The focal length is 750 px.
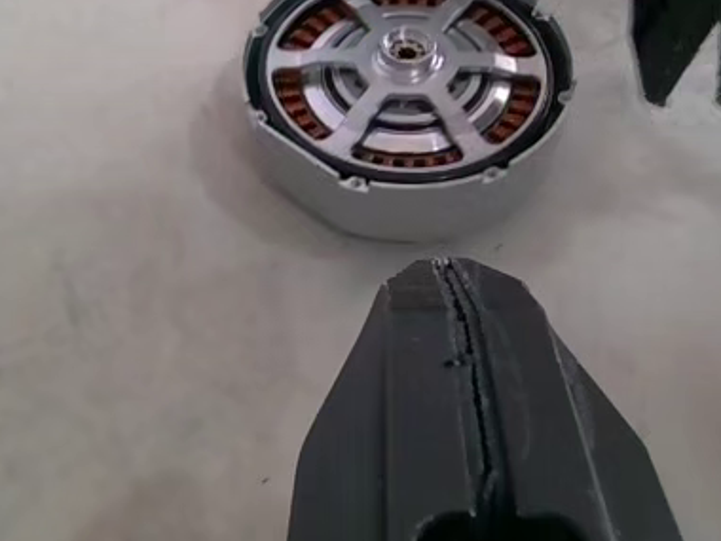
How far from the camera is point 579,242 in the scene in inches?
8.07

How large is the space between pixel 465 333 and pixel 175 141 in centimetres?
17.4

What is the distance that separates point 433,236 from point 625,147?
0.223 ft

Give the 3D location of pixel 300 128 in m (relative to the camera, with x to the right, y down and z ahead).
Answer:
(-0.016, -0.038, 0.198)

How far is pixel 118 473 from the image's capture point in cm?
17.9

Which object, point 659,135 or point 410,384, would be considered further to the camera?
point 659,135

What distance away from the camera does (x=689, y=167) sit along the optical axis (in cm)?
21.8

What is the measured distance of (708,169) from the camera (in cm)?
21.8

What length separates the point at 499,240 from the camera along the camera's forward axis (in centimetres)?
20.6

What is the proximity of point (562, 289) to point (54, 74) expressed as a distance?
6.99 inches

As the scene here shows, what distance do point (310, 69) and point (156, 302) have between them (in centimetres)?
7.7

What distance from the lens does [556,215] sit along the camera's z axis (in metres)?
0.209

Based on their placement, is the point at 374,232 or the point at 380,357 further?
the point at 374,232

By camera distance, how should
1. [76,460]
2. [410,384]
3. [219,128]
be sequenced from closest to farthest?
[410,384] < [76,460] < [219,128]

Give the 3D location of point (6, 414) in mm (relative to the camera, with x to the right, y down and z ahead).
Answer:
(-87, 35, 186)

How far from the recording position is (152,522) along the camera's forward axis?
173 mm

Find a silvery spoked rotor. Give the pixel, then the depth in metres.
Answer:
(405, 63), 0.201 metres

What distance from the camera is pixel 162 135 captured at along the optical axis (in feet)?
0.754
